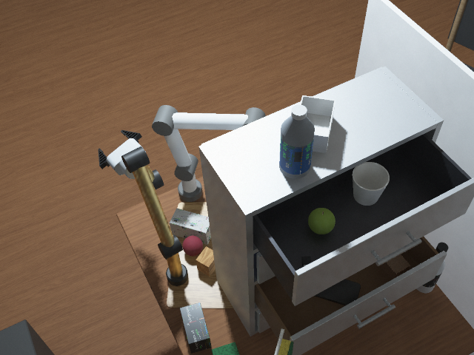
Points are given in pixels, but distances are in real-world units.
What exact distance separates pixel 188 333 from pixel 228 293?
176 mm

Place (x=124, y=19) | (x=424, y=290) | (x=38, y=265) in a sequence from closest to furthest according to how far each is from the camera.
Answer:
(x=424, y=290) → (x=38, y=265) → (x=124, y=19)

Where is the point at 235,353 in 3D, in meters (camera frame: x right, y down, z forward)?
(-0.003, 0.508, 1.617)

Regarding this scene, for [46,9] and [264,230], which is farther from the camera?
[46,9]

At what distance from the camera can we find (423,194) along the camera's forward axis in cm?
136.1

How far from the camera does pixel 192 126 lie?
1.718 metres

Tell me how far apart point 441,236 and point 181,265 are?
3.047 ft

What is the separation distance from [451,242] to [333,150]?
910 millimetres

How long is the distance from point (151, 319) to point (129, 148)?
1.139m

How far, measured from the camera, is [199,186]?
6.493ft

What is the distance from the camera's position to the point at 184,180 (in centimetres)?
189.2

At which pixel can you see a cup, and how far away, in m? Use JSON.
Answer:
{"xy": [369, 180], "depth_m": 1.364}

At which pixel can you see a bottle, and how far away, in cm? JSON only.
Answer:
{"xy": [296, 143], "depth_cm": 111.6}

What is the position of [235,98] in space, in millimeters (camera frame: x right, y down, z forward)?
(-7, -467, 3318)

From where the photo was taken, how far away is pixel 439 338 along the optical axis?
65.04 inches

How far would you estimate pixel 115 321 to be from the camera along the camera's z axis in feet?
8.171

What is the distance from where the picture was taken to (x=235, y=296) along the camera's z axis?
1.624 metres

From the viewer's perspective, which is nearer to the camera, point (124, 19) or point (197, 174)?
point (197, 174)

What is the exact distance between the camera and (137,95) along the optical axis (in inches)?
132.51
